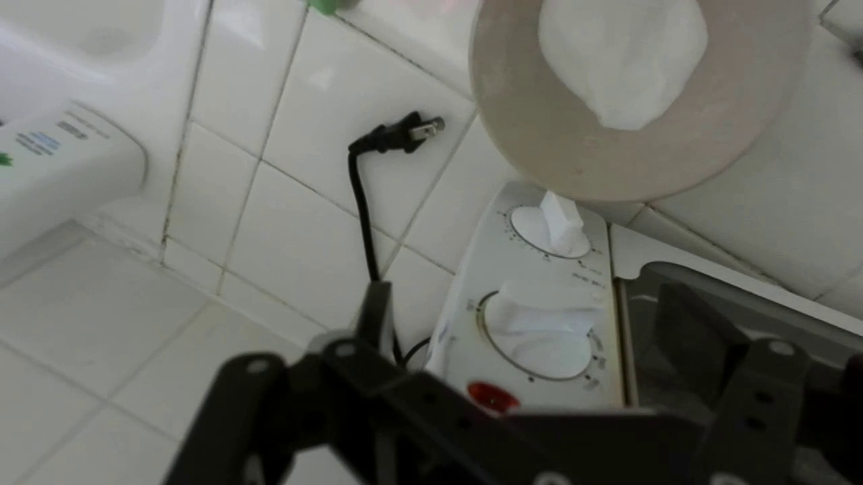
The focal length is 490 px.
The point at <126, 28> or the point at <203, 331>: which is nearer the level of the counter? point at <126, 28>
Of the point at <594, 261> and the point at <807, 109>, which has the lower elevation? point at <807, 109>
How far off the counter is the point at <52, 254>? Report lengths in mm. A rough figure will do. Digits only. 42
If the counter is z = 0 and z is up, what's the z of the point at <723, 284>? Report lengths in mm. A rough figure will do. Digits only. 43
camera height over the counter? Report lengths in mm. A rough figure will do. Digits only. 281
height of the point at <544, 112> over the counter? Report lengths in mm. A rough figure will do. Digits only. 29
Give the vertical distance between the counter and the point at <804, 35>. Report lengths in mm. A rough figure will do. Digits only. 59
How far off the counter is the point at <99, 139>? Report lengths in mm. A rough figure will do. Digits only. 24
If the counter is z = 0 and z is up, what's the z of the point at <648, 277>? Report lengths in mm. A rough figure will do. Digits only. 63
